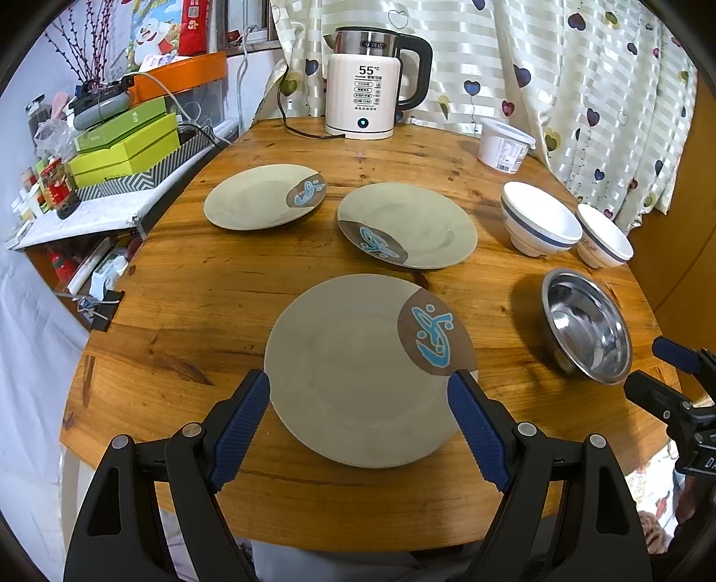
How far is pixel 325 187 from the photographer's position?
0.997 feet

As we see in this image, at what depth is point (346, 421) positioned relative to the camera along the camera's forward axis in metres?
0.163

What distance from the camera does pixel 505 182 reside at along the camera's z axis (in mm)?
420

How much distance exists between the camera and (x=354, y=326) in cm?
21.0

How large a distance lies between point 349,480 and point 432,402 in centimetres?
7.6

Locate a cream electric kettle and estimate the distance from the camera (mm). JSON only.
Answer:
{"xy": [367, 85], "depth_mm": 386}

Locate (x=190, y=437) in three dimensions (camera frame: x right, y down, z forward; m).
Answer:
(-0.050, 0.041, 0.064)

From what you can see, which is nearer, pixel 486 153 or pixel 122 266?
pixel 486 153

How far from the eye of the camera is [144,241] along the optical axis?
0.878 feet

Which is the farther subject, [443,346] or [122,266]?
[122,266]

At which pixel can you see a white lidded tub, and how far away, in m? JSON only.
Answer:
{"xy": [503, 146], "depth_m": 0.401}

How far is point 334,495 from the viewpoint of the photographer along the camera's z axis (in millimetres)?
138

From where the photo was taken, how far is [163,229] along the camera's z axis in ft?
0.921

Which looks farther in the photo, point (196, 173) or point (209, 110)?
point (209, 110)

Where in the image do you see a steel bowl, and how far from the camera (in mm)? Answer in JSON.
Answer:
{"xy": [586, 324], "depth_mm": 219}

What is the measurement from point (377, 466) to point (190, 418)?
0.436ft

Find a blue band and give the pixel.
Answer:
[534, 233]

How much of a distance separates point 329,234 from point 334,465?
21.8 centimetres

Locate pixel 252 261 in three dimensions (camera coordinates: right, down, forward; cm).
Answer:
(-10.1, -3.8, 25.3)

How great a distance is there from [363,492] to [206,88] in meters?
0.802

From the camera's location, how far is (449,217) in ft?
0.964
